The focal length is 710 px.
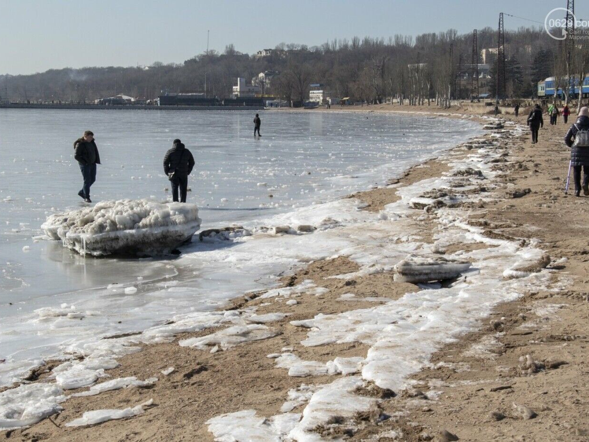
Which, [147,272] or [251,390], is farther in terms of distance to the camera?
[147,272]

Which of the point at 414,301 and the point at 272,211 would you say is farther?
the point at 272,211

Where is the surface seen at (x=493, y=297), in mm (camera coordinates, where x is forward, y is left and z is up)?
(6945, -1928, -743)

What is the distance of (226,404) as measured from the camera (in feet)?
15.6

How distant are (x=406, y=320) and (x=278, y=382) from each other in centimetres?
174

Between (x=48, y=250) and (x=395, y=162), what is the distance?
1633cm

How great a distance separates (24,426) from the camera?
4.72 meters

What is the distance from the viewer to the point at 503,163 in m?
21.1

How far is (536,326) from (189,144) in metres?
30.0

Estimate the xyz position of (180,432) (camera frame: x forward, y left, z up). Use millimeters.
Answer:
(4267, 684, -1265)

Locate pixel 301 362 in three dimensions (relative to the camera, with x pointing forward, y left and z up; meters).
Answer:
(5.50, -0.06, -1.09)

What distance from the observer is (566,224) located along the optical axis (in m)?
10.6

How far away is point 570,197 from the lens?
1314 cm

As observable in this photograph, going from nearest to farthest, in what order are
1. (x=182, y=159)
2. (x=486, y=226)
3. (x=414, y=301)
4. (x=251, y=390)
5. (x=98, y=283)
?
(x=251, y=390)
(x=414, y=301)
(x=98, y=283)
(x=486, y=226)
(x=182, y=159)

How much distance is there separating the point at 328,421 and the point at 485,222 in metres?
7.44

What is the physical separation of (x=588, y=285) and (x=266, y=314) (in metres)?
3.18

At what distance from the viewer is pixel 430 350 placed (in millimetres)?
5499

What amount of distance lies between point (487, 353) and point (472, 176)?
12962 mm

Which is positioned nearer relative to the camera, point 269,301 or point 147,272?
point 269,301

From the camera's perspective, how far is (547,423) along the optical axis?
3.92 metres

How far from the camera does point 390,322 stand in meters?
6.40

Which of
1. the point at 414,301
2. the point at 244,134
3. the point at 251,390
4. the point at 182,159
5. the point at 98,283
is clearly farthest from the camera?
the point at 244,134

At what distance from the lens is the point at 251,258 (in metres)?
9.96
